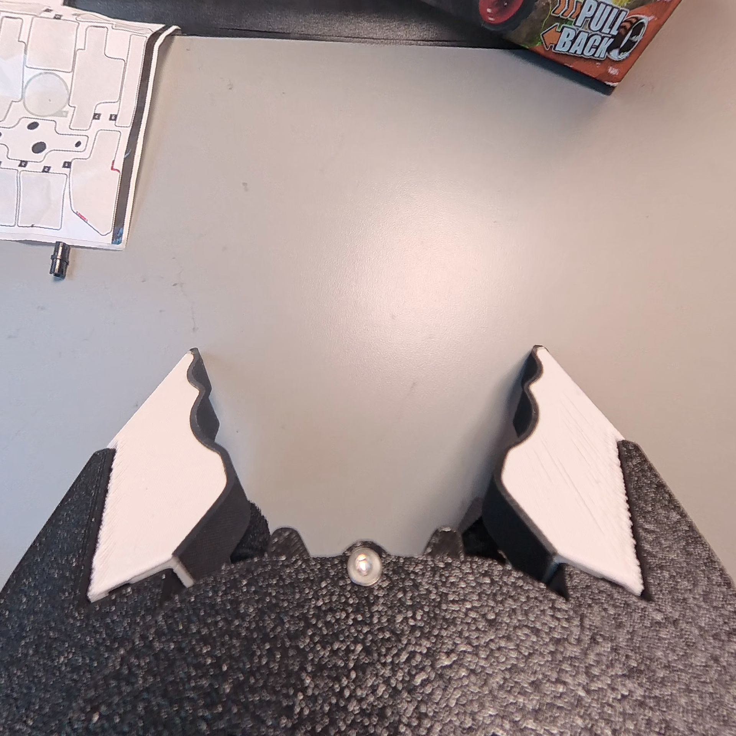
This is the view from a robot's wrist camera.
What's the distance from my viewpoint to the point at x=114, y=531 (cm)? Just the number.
6.0
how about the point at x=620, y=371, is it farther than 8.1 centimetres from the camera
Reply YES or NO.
YES
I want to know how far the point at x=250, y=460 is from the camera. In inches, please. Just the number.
5.3
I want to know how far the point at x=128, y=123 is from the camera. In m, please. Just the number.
0.153
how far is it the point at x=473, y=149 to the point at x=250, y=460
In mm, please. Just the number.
185
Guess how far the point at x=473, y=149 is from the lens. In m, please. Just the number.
0.157
